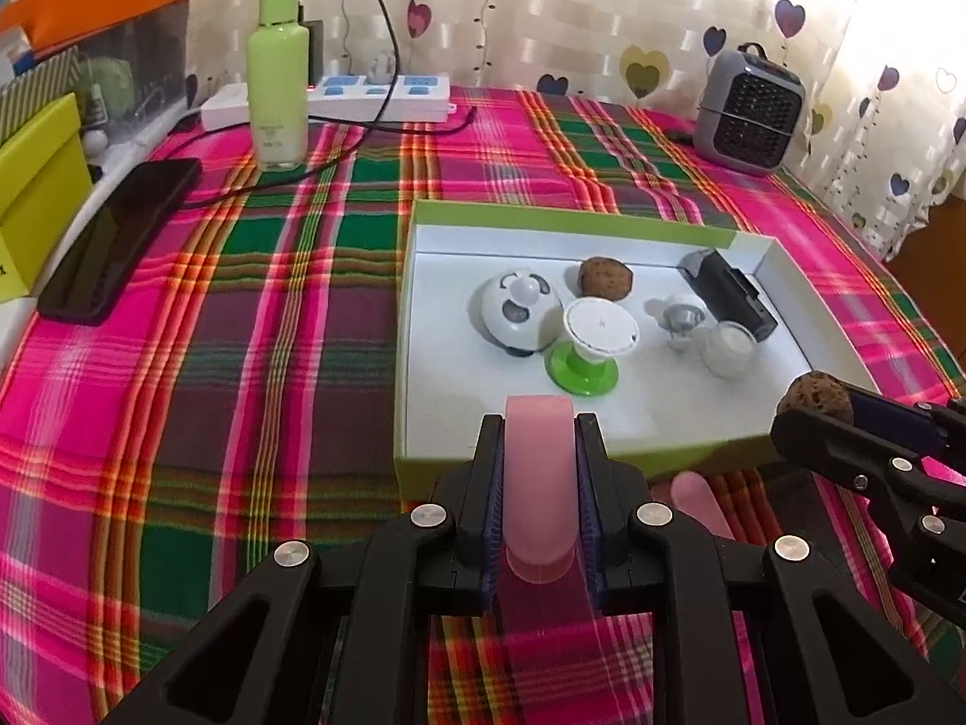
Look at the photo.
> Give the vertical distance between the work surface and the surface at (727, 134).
The surface at (727, 134) is 1.6 inches above the work surface.
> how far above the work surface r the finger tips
The fingertips are 1.8 inches off the work surface.
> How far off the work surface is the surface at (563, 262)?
Relative to the work surface, the height of the surface at (563, 262) is 0.0 inches.
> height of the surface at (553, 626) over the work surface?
Measured up from the work surface, the surface at (553, 626) is at 0.0 inches.
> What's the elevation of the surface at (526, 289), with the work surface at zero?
Relative to the work surface, the height of the surface at (526, 289) is 1.0 inches.
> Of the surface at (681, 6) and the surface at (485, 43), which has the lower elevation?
Of the surface at (681, 6) and the surface at (485, 43), the surface at (485, 43) is lower.
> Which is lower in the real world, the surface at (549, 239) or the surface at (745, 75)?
The one that's lower is the surface at (549, 239).
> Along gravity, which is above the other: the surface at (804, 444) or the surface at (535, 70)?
Of the surface at (804, 444) and the surface at (535, 70), the surface at (804, 444) is higher.
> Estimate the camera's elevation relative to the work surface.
The lens's height over the work surface is 6.4 inches.
